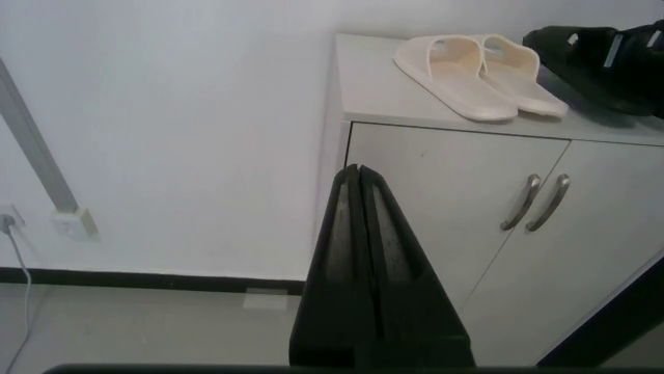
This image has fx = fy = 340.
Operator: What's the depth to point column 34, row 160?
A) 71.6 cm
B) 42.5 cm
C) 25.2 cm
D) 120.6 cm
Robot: A
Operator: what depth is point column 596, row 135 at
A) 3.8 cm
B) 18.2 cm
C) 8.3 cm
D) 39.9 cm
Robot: D
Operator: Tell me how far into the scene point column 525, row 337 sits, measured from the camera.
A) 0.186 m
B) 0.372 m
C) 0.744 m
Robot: C
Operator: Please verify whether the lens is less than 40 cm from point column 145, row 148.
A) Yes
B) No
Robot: B
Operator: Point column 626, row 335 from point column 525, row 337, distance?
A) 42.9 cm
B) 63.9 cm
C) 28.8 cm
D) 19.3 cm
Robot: C
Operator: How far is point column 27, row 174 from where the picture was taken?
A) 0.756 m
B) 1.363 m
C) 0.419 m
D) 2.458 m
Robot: A
